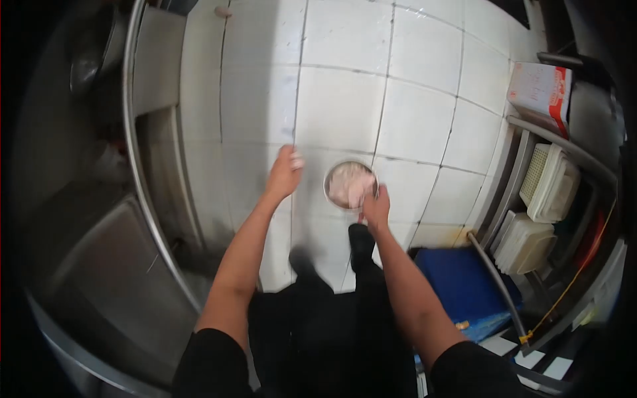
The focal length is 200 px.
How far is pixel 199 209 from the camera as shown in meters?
0.896

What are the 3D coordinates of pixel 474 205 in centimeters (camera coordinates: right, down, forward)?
(79.2, 6.9, 83.8)

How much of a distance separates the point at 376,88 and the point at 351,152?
256mm

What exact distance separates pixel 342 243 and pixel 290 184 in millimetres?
506

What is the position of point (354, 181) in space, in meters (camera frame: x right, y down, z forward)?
(0.090, -0.028, 0.558)

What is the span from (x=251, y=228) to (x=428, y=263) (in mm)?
854

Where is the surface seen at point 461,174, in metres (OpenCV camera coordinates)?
(0.631, -0.082, 0.763)

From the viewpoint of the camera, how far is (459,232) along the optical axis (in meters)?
0.917

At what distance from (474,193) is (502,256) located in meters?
0.355

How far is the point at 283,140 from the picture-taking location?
0.730m

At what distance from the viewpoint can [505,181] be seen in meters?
0.694

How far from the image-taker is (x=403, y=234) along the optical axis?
91.8 cm

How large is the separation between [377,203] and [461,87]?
1.989ft

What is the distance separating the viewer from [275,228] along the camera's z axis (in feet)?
3.118

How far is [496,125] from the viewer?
0.630 m

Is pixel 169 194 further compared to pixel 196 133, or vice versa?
pixel 169 194

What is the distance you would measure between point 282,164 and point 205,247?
0.842 m

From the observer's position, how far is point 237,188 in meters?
0.833

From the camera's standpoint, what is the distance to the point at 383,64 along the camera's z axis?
0.575 m
